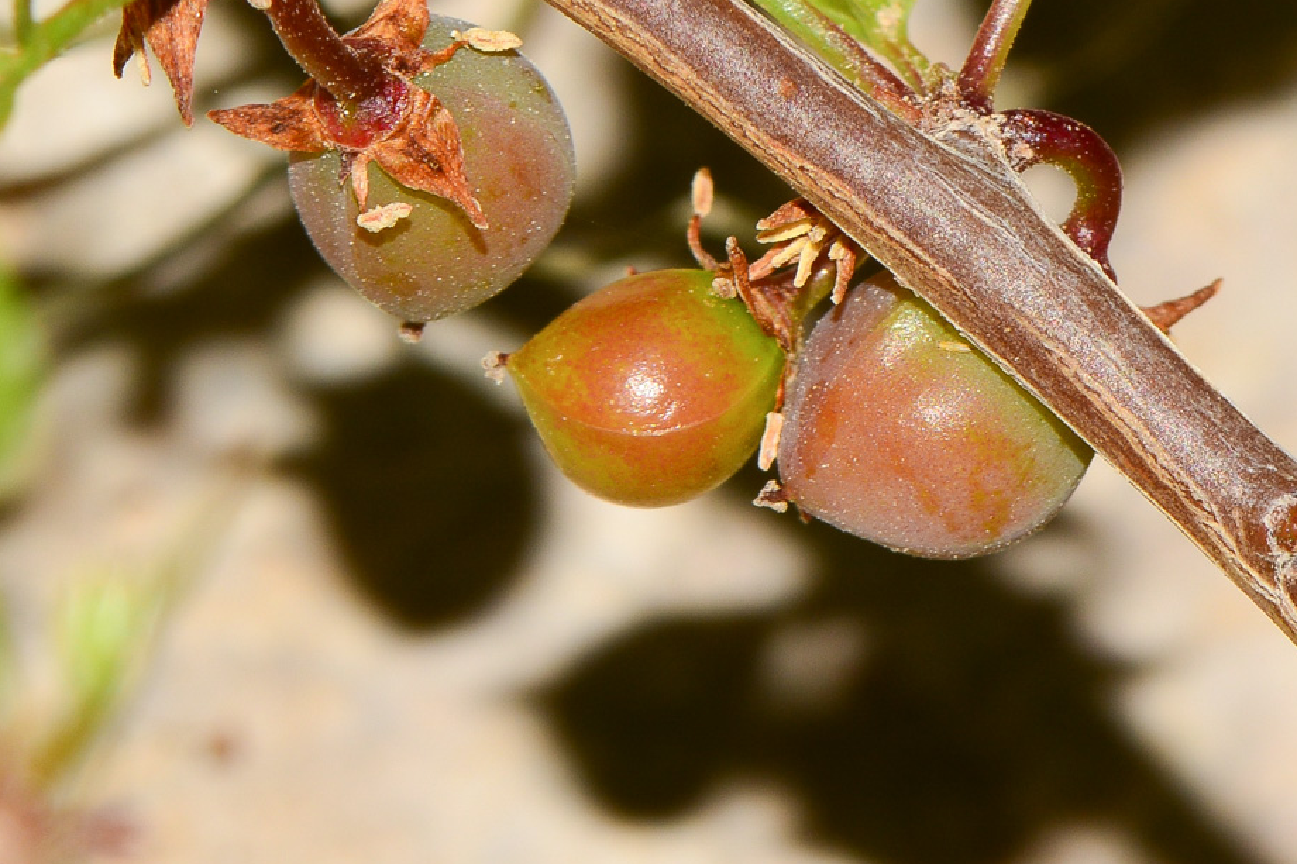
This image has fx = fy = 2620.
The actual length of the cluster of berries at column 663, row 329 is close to 1 in.
